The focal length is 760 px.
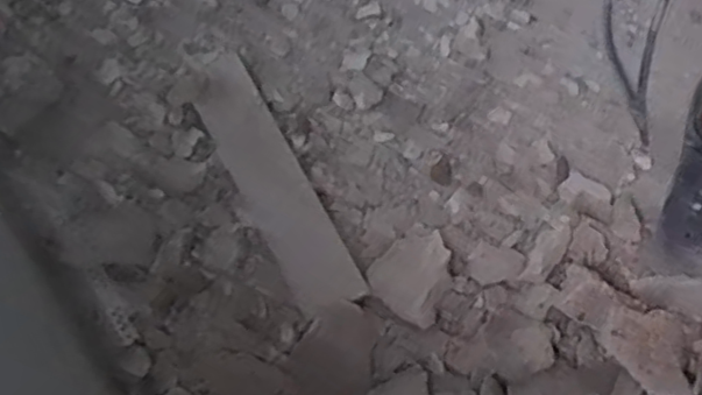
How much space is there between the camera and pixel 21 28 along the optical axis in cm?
94.1

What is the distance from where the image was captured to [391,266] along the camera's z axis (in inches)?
31.75

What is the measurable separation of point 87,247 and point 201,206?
4.65 inches

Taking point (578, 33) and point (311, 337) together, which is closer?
point (311, 337)

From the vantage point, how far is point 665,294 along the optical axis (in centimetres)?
74.8

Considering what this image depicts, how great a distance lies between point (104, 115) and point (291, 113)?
0.20 m

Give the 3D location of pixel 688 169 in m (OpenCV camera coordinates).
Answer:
(0.366, -0.031, 0.788)

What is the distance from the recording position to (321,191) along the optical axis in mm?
859

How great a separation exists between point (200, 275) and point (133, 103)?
213 mm

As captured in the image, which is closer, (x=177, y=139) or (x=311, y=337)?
(x=311, y=337)

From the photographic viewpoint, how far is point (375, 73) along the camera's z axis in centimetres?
90.4

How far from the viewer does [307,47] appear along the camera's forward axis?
92.3 centimetres

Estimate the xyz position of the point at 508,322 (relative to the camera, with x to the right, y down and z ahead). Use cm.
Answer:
(16.1, 12.8, 76.9)

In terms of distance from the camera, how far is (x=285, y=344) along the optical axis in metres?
0.80

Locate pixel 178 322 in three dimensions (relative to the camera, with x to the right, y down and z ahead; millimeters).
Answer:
(-174, 128, 824)

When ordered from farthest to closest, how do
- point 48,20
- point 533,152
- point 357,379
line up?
point 48,20 > point 533,152 > point 357,379

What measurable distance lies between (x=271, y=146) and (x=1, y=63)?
1.059 ft

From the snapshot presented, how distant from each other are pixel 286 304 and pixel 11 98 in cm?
38.9

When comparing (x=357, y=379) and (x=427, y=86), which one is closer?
(x=357, y=379)

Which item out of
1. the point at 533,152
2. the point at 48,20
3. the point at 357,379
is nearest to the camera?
the point at 357,379

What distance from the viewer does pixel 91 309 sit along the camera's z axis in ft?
2.69

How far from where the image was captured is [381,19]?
0.94 meters

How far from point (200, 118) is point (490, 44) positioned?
346 mm
